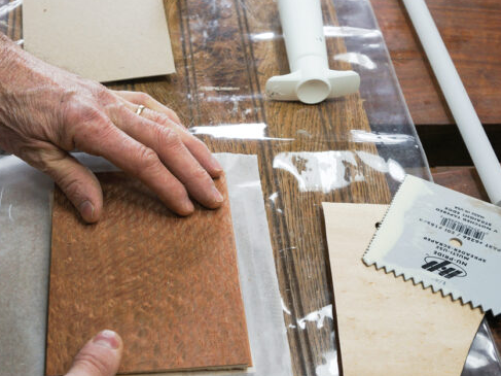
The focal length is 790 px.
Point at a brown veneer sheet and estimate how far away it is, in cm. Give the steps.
Location: (146, 283)
Edges: (51, 244), (245, 322)
Apparent size = √((245 - 51)² + (322 - 244)²) = 209 px
Actual size ≈ 14.5 cm
Distance = focal length × actual size / apparent size = 790 × 14.5 / 209 = 54.8 cm
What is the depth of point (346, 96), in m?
0.69
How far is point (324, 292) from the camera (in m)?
0.58
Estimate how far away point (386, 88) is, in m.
0.71
